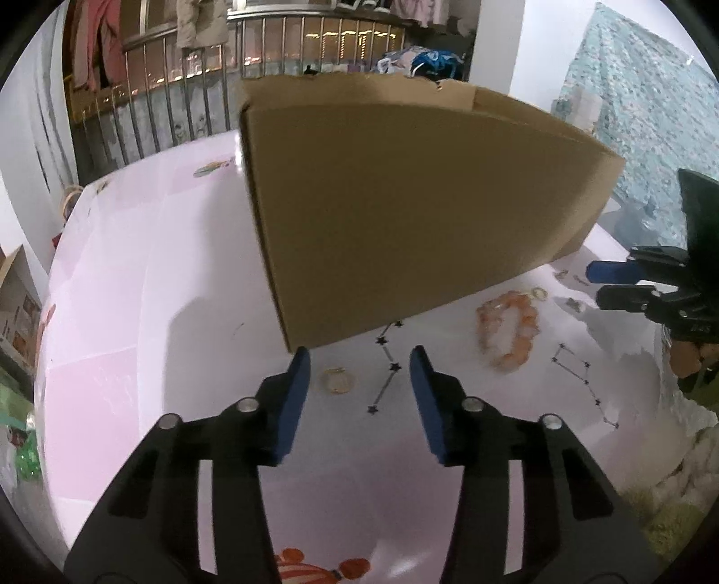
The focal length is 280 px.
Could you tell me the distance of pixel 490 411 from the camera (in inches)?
2.77

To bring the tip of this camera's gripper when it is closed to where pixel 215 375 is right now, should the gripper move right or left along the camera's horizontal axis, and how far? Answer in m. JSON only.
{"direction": "left", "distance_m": 0.074}

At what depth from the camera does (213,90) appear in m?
1.452

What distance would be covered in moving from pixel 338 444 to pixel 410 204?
3.99 inches

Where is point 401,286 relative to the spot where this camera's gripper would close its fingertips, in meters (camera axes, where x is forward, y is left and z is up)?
(-0.003, -0.019, 0.035)

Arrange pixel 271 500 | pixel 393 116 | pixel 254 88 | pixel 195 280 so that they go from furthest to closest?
pixel 254 88 > pixel 195 280 > pixel 271 500 > pixel 393 116

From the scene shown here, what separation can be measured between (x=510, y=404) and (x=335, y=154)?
0.139 meters

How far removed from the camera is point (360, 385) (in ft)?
0.412

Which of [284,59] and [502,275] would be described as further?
[284,59]

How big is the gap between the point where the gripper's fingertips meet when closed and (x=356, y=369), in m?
0.007

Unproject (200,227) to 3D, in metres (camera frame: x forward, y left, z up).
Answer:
(0.204, 0.138, 0.051)

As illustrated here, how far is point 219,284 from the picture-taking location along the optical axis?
0.163m

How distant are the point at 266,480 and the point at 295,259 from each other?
9.3cm

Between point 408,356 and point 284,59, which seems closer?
point 408,356

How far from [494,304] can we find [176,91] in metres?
2.333

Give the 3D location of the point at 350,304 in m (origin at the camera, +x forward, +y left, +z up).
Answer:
(0.122, 0.005, -0.008)

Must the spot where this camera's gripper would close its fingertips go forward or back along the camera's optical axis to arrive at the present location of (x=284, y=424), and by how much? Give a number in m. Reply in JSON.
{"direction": "back", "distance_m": 0.058}

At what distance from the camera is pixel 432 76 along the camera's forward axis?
1273mm

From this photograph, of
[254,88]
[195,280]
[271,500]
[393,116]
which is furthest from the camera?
[254,88]

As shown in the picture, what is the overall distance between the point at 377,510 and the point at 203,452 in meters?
0.073

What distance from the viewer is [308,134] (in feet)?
0.202

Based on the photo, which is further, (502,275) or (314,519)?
(502,275)

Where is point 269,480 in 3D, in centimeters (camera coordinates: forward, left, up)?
(9.1, 3.9, -8.2)

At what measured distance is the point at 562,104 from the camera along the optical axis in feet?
3.366

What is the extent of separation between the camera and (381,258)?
4.23 inches

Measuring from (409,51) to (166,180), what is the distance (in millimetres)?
1773

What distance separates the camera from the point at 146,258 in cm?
17.4
